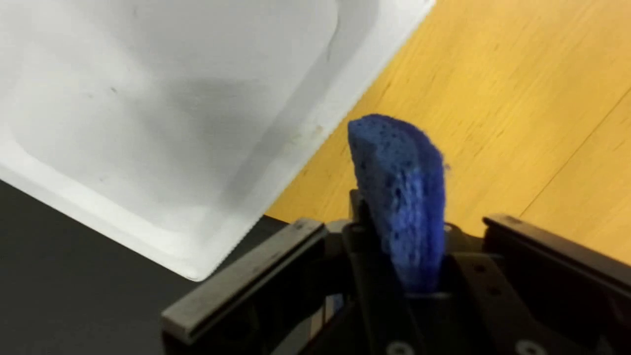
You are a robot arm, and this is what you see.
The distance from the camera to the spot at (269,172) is 306 mm.
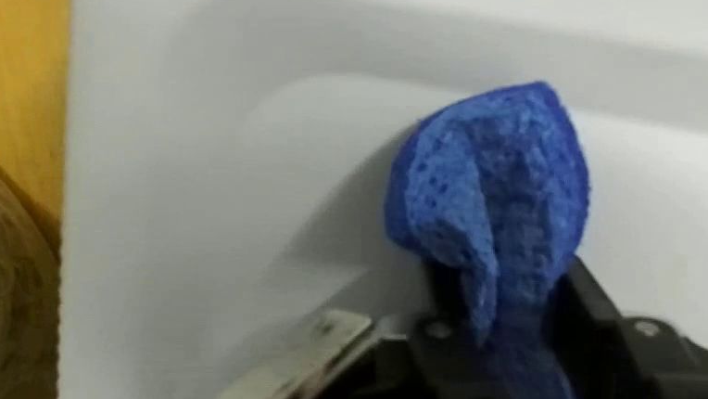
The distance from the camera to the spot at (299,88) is 173 mm.
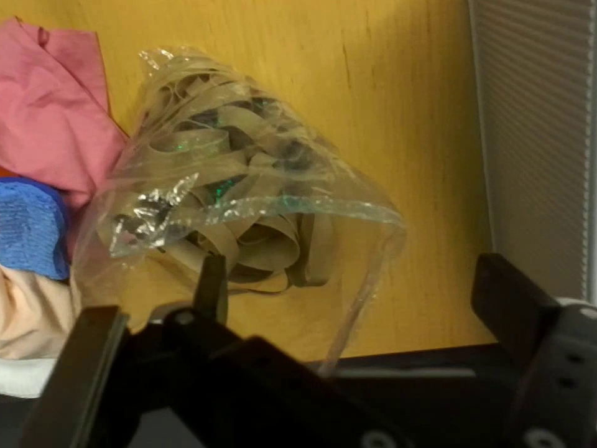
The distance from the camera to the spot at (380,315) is 496 mm.
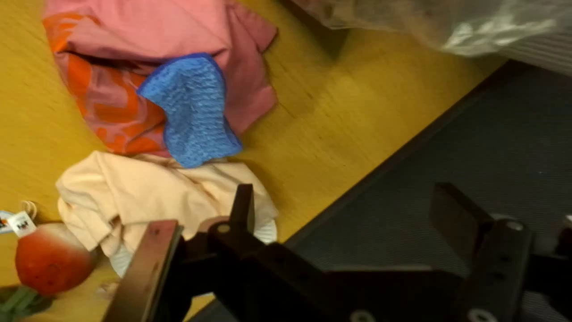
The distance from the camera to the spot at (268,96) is 349 mm.
